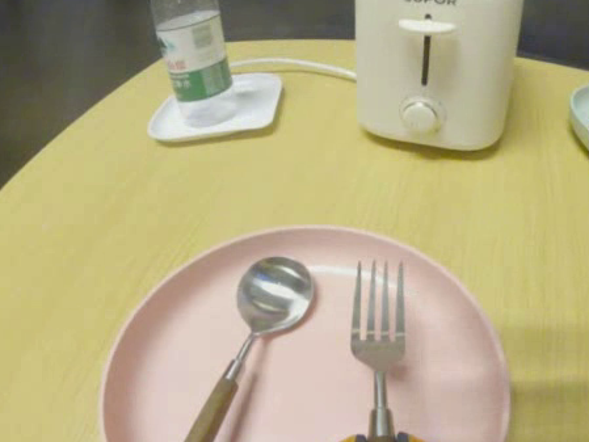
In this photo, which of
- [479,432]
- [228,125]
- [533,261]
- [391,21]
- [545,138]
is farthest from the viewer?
[228,125]

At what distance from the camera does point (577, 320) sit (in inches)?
8.42

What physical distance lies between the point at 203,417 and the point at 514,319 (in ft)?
0.612

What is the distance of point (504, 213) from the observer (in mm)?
290

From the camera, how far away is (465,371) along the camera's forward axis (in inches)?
7.67

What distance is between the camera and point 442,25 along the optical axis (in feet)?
0.839

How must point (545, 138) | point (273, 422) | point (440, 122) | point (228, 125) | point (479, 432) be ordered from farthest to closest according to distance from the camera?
point (228, 125) → point (545, 138) → point (440, 122) → point (273, 422) → point (479, 432)

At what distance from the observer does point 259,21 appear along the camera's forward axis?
70.5cm

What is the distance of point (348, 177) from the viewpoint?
1.138ft

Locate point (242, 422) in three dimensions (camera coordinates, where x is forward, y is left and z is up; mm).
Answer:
(205, 33, -120)

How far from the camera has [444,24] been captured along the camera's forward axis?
0.843 feet

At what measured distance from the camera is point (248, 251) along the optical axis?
10.63 inches

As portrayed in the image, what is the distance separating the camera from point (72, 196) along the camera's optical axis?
407 mm

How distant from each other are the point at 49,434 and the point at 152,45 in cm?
81.8

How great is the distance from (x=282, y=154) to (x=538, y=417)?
313mm

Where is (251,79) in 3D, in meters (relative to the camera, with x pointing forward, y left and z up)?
(0.513, 0.061, 0.203)

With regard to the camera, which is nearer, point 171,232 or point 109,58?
point 171,232

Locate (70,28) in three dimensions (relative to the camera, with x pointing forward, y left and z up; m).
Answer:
(0.673, 0.462, 0.440)

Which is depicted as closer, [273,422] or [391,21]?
[273,422]

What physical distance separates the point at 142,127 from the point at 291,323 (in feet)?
1.185

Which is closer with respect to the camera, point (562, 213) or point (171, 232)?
point (562, 213)

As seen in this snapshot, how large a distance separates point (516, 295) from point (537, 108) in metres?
0.280

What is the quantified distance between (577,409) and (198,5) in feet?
1.517
